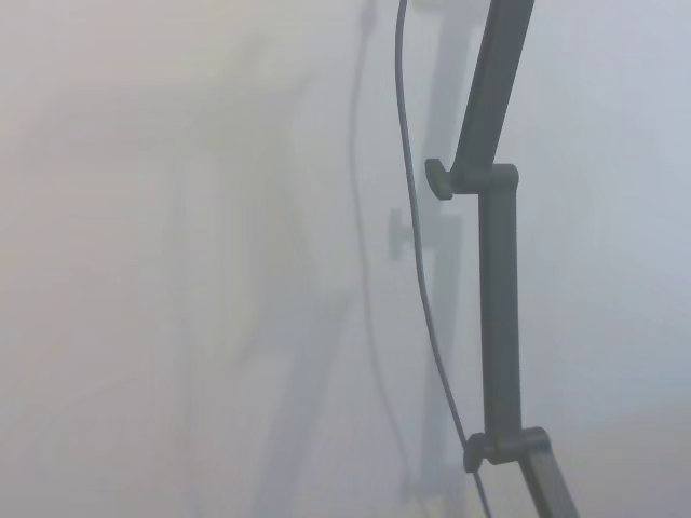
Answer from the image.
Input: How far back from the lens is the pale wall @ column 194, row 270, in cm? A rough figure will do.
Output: 56
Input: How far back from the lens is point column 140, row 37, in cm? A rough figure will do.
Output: 50
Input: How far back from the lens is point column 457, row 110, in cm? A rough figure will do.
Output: 59
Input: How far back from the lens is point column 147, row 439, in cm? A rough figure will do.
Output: 59
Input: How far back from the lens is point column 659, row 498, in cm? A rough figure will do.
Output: 83
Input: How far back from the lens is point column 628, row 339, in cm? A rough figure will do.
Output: 74
